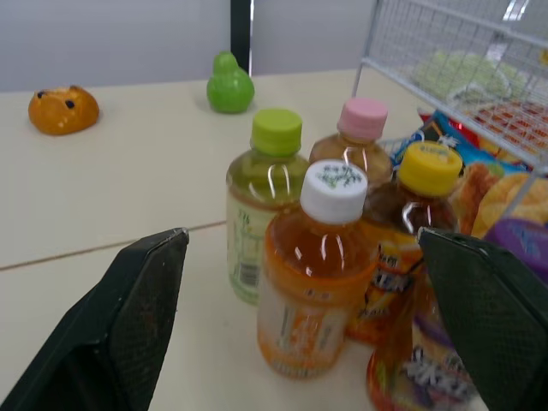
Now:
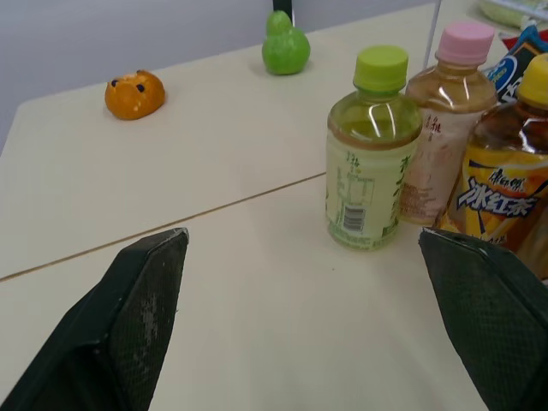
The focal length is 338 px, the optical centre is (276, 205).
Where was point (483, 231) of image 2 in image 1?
[367, 301]
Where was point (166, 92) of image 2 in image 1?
[101, 111]
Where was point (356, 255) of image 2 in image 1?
[251, 311]
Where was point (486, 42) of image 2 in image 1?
[379, 120]
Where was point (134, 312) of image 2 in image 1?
on the gripper
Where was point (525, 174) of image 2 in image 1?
[399, 253]
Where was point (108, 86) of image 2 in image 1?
[33, 97]
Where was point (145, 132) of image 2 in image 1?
[66, 150]
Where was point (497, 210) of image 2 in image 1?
[378, 283]
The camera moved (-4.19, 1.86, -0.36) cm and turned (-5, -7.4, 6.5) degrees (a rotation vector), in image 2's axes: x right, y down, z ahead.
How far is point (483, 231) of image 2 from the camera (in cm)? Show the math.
In image 1: (367, 301)
Lens distortion: small
With the camera's turn undone = (367, 301) rotated by (5, 7.4, -6.5) degrees = (422, 260)
Shift in x = 422 - 483 = -61 px
Pixels from centre = 422 - 276 = 146 px
Depth = (focal length * move right - pixels from centre * move ahead) / shift = (338 * (-4.19) - 146 * (-0.36)) / (-61) = (-1416.22 - (-52.56)) / (-61) = -1363.66 / (-61) = 22.4 cm
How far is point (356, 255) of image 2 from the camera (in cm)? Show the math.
In image 1: (251, 311)
Lens distortion: small
With the camera's turn undone = (251, 311) rotated by (5, 7.4, -6.5) degrees = (305, 279)
Shift in x = 305 - 356 = -51 px
Pixels from centre = 305 - 276 = 29 px
Depth = (focal length * move right - pixels from centre * move ahead) / shift = (338 * (-4.19) - 29 * (-0.36)) / (-51) = (-1416.22 - (-10.44)) / (-51) = -1405.78 / (-51) = 27.6 cm
